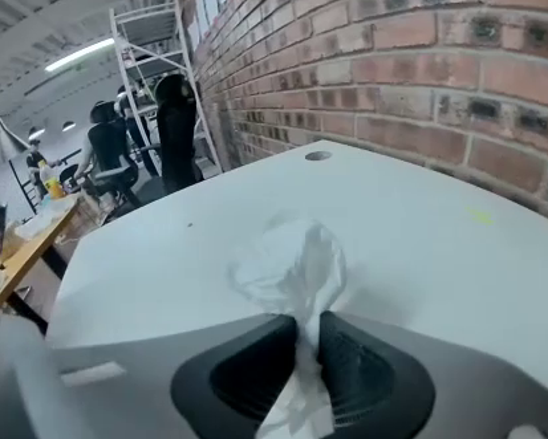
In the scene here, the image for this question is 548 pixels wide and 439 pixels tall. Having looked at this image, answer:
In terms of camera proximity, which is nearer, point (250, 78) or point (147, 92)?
point (250, 78)

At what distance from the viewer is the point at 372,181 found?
27.9 centimetres

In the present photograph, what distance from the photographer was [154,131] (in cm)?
180.0

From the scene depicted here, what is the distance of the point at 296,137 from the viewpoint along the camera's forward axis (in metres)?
0.629

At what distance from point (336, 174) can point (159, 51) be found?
2.674 m

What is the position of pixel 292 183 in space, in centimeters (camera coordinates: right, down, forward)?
(2.9, -5.8, 32.1)

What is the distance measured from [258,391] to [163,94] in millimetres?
1254

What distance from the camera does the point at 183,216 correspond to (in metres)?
0.305

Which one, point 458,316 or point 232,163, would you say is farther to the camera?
point 232,163

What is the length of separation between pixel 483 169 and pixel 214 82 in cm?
150.5

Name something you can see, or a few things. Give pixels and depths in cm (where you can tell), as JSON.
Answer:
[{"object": "white table", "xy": [465, 235], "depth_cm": 15.4}, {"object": "crumpled white tissue", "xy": [289, 264]}]

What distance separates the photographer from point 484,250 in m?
0.132

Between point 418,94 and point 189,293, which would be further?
point 418,94

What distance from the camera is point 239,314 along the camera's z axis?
15.5 cm

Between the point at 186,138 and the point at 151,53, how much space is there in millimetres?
1188

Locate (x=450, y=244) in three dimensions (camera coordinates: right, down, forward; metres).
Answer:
(0.173, 0.027, 0.152)

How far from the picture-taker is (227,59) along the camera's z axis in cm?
84.8

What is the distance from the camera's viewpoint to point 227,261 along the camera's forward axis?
20.7cm
